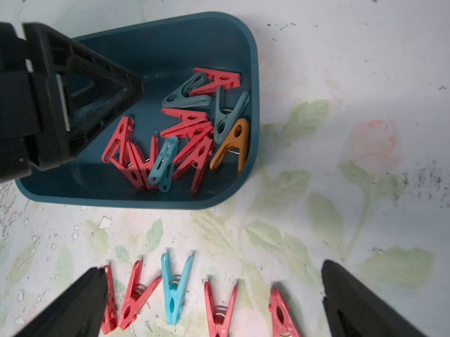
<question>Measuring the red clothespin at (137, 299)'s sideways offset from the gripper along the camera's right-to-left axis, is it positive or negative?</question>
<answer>positive</answer>
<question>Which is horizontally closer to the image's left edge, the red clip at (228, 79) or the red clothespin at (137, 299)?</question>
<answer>the red clothespin</answer>
